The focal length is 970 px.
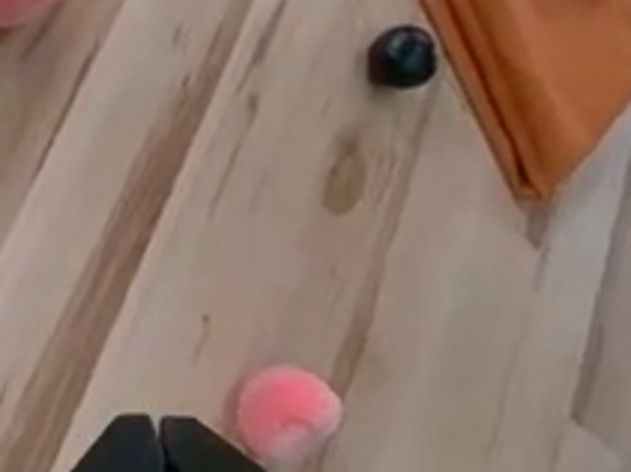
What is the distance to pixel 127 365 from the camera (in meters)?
0.298

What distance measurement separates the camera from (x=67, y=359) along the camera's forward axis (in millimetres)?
283

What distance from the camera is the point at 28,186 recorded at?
0.283 meters

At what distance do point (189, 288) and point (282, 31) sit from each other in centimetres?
10.8

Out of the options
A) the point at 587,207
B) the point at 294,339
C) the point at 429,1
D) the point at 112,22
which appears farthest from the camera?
the point at 587,207

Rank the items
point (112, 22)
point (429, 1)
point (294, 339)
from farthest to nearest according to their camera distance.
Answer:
point (429, 1) → point (294, 339) → point (112, 22)

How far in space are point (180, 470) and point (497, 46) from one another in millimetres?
374

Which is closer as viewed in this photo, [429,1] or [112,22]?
[112,22]

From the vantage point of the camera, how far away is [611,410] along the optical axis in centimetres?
47.5

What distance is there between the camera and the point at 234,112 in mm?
345

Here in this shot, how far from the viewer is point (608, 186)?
50.1 cm

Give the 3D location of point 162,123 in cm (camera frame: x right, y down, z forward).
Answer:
(-5.1, -3.7, 32.2)

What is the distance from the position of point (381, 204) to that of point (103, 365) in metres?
0.142

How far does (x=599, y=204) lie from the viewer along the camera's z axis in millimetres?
494

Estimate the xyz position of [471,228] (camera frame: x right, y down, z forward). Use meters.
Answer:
(0.061, -0.003, 0.425)

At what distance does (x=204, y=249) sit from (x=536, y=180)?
6.97 inches

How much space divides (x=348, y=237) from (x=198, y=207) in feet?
0.228

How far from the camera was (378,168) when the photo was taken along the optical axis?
1.285 ft

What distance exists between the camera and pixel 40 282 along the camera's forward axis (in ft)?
0.921

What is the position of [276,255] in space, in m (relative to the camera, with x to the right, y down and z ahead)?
(-0.015, 0.007, 0.349)

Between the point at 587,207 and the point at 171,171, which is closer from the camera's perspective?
the point at 171,171

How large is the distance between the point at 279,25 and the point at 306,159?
0.050 m
